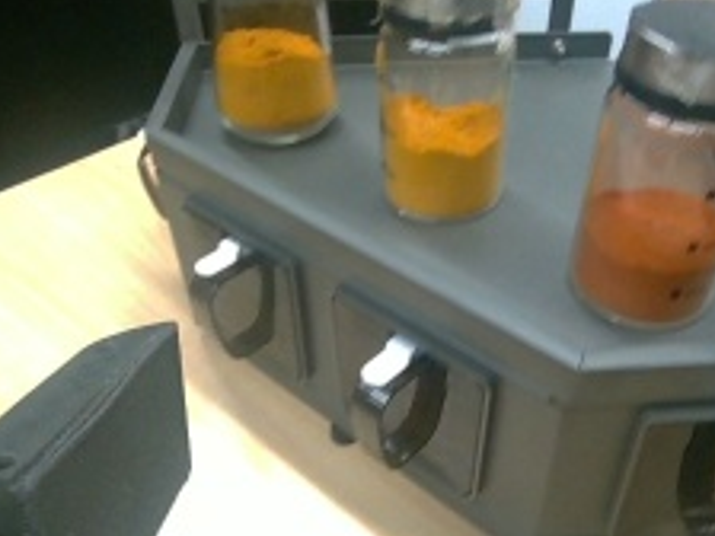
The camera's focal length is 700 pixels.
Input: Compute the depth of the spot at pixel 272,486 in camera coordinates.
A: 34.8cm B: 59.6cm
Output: A
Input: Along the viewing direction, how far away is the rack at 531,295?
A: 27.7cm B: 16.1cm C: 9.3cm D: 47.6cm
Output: A
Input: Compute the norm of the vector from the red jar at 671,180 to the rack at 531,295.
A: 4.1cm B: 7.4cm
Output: B
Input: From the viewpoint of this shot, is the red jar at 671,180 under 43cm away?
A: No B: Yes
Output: B
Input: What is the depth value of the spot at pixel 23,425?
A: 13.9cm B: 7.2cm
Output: B
